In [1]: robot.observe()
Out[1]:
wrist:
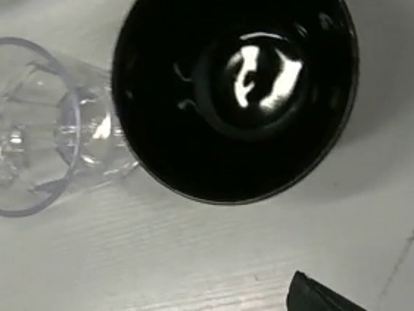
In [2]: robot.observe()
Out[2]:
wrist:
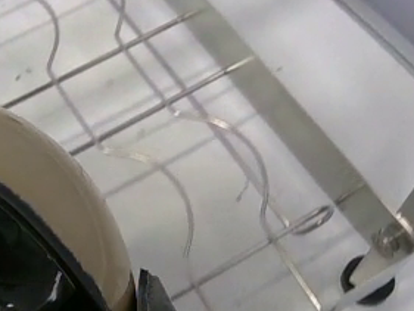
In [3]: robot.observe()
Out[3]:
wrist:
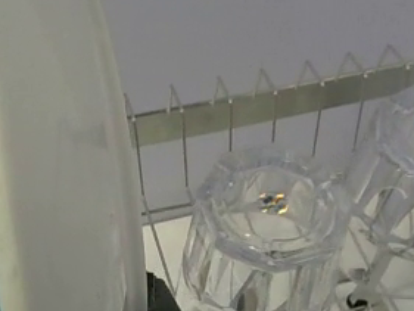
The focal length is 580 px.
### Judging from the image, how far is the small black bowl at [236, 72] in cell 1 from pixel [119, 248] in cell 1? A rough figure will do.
13 centimeters

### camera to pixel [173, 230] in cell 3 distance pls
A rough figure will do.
I'd estimate 76 centimeters.

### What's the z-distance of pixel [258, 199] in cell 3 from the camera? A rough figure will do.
Somewhere near 26 centimeters.

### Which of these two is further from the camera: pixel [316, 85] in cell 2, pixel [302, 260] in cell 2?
Farther: pixel [316, 85] in cell 2

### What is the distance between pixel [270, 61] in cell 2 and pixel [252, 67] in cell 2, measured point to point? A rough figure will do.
The distance is about 9 centimeters.

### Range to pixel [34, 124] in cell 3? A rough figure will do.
It's 8 centimeters away.

